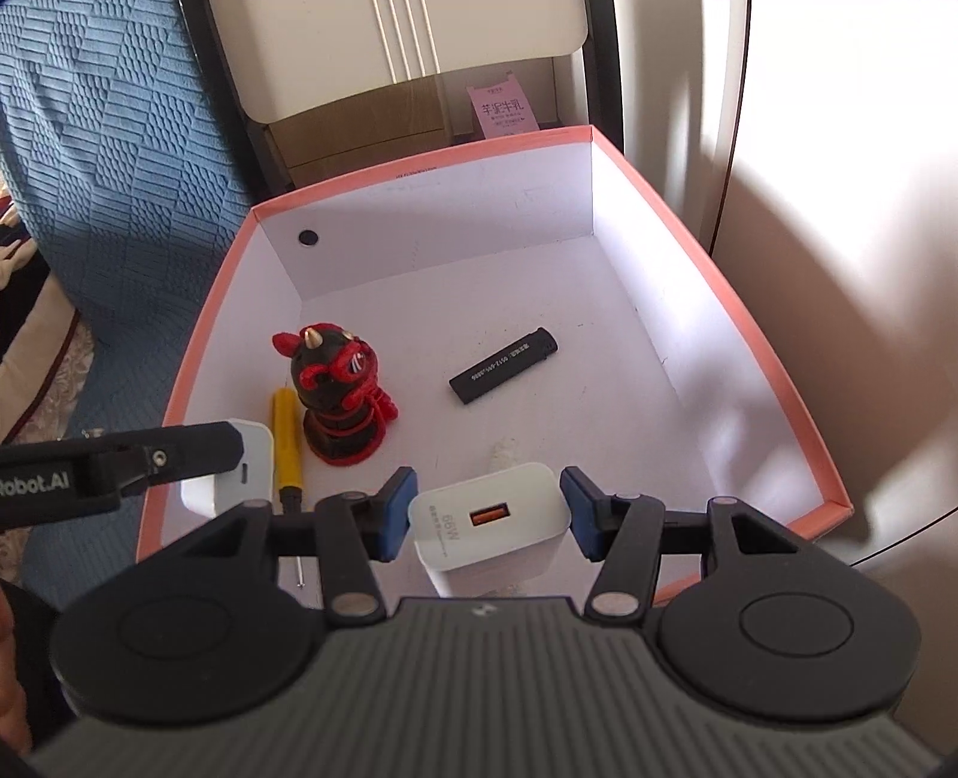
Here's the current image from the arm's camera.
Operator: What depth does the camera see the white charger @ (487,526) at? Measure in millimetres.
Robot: 116
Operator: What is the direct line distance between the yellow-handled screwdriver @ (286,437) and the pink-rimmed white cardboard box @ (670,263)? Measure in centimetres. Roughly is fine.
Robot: 27
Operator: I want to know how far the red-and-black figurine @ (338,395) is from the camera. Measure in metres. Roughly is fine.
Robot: 0.25
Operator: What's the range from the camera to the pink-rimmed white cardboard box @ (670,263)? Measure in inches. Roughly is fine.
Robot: 10
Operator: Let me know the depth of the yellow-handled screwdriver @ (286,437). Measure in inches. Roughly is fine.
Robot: 11
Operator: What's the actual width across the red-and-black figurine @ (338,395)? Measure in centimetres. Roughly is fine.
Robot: 5
